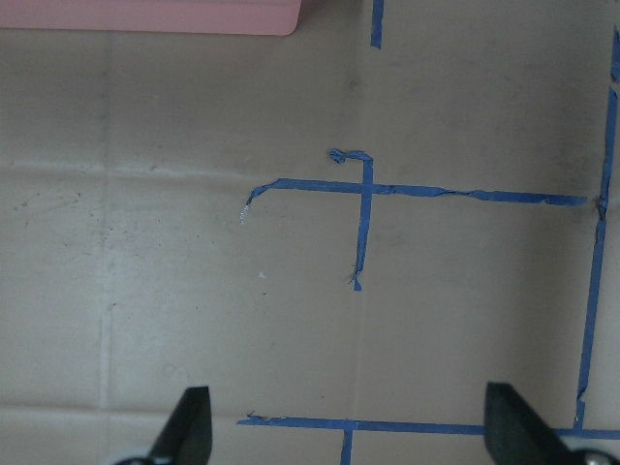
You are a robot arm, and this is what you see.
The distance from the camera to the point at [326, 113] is 17 inches.
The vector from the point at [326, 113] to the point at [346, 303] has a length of 7 inches.
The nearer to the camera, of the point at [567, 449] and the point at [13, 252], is the point at [567, 449].
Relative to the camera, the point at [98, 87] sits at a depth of 17 inches.
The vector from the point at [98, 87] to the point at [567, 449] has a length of 18 inches.
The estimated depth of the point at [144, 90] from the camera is 17 inches.
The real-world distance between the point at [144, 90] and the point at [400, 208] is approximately 11 inches.
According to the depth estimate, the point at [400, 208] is 17 inches from the camera.
